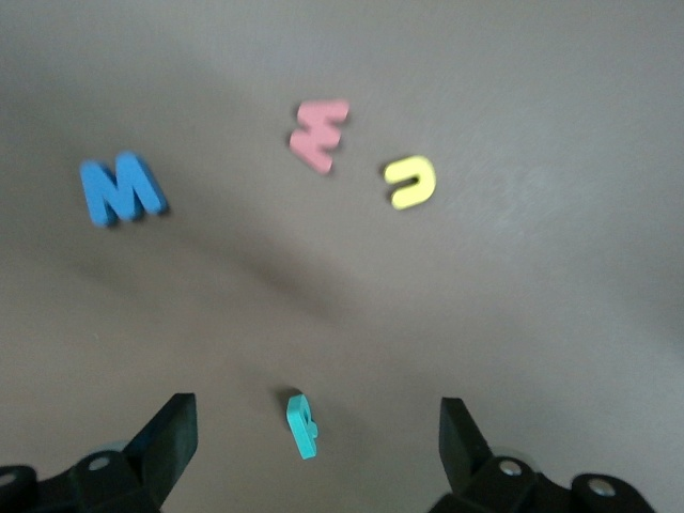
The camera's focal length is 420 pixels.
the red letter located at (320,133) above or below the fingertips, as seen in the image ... above
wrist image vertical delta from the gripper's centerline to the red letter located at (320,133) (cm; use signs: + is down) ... -12.2
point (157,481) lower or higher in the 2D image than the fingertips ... lower
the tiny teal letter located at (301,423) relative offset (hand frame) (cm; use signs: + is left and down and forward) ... (1.5, 3.9, 7.2)
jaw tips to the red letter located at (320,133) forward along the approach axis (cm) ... 5.4
